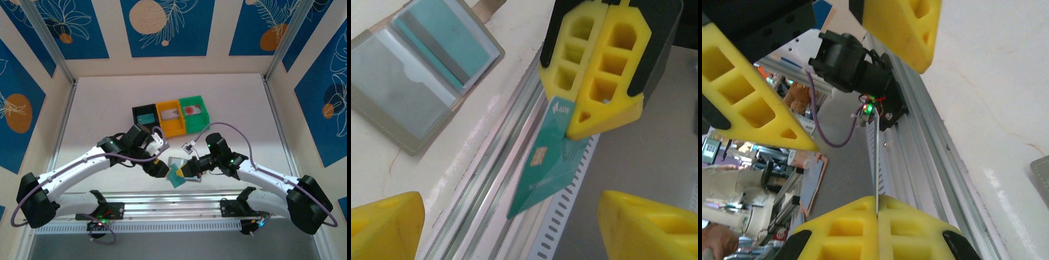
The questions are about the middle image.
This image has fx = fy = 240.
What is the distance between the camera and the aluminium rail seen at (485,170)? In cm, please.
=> around 25.9 centimeters
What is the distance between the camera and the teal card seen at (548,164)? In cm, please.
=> around 10.8 centimeters
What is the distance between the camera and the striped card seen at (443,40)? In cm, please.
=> around 23.4 centimeters
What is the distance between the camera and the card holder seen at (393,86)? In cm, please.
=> around 20.7 centimeters
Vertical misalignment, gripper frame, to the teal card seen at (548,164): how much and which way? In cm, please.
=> up: 0.5 centimeters
